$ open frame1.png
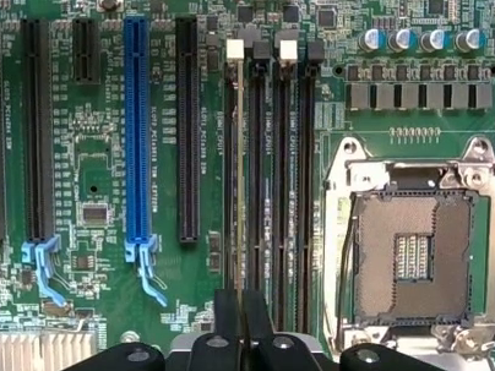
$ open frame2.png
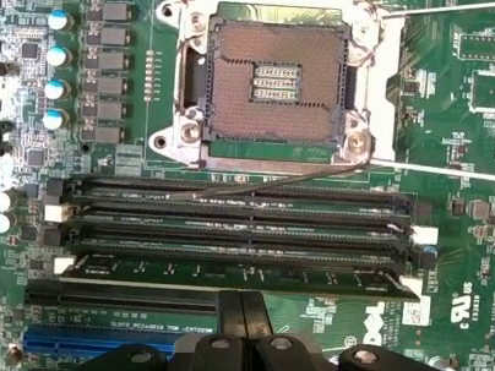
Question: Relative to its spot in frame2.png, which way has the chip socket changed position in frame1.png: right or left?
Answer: right

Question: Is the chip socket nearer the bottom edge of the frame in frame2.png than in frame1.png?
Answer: no

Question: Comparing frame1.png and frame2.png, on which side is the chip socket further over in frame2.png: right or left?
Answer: left

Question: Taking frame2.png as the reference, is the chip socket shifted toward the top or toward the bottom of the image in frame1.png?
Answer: toward the bottom

